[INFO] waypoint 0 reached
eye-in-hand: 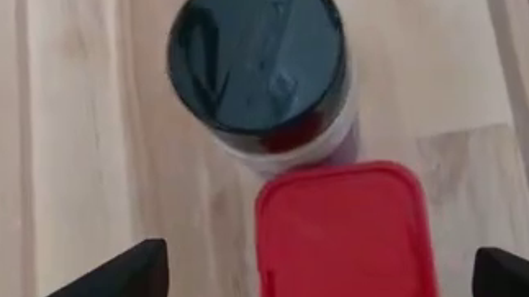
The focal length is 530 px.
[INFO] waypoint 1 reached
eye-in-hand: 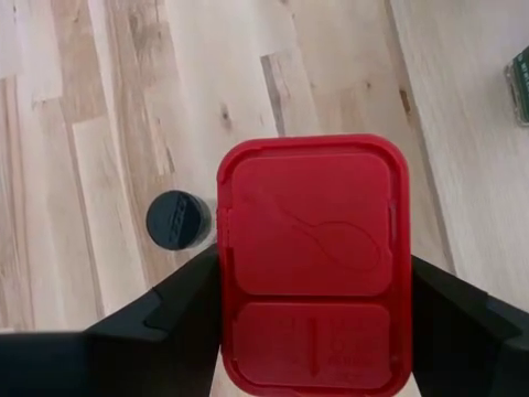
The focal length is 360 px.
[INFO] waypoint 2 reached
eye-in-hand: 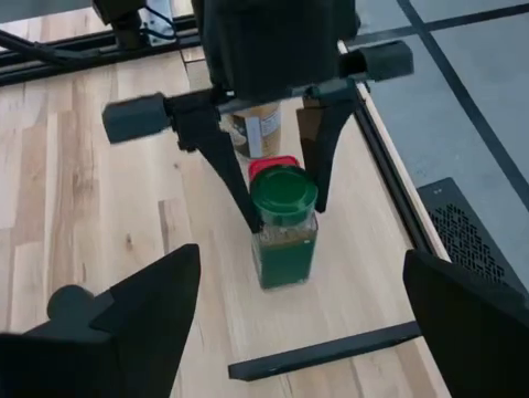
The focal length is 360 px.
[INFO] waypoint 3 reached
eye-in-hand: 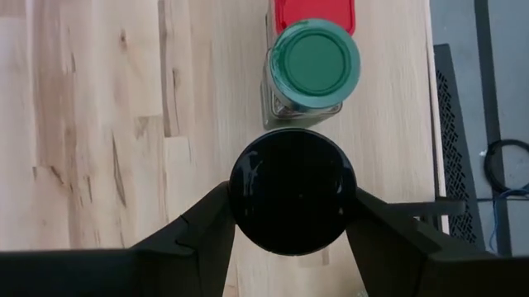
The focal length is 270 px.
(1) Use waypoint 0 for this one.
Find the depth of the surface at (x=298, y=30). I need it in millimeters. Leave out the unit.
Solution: 127
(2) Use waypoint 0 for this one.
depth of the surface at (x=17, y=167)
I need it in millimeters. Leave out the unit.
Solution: 264
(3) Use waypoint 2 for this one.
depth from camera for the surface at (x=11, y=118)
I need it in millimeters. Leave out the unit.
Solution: 660
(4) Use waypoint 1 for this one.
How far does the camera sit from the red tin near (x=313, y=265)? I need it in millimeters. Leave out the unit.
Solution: 84
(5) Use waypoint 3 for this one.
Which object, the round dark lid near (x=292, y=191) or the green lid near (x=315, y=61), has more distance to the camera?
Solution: green lid
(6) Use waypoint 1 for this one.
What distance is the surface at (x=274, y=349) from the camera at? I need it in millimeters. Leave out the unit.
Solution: 86
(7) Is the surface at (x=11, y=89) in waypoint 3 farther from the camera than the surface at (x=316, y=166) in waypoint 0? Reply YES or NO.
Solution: YES
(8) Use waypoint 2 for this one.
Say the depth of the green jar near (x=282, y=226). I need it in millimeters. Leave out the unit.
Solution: 232
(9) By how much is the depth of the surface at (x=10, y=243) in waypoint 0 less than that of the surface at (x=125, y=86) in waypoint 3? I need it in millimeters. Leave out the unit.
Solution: 116
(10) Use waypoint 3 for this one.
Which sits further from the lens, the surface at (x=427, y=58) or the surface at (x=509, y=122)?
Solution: surface at (x=509, y=122)
